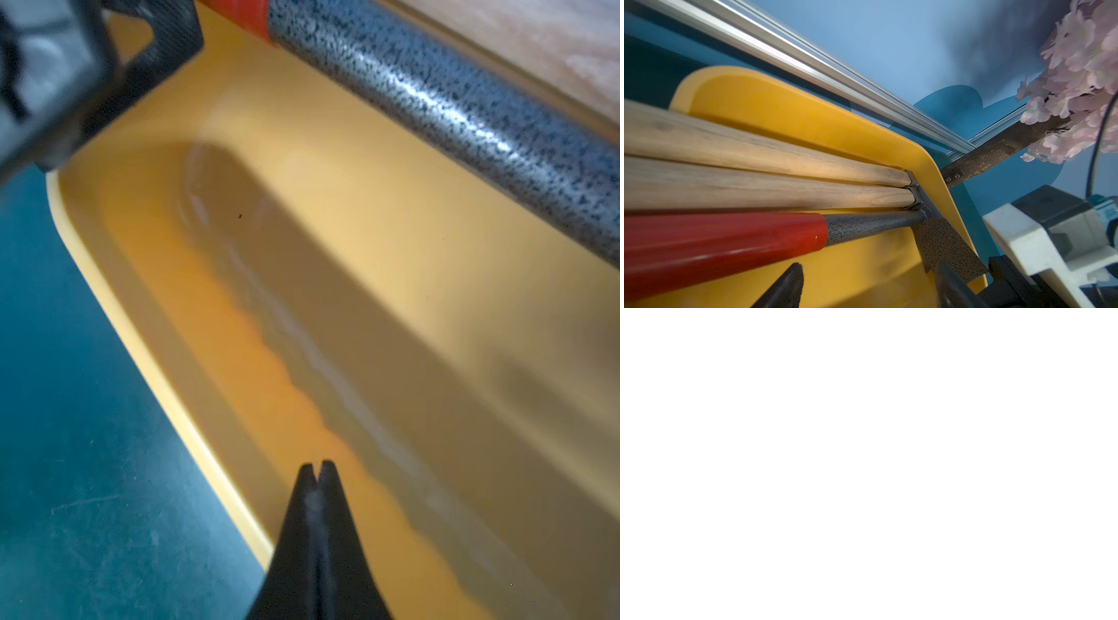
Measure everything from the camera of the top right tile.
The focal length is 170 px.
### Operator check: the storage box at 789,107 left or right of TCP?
I'd say left.

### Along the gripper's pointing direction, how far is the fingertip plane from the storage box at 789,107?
The storage box at 789,107: 10.8 centimetres.

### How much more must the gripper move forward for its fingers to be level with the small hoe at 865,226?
5.6 centimetres from the fingertips.

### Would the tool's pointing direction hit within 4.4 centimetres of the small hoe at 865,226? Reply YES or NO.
YES

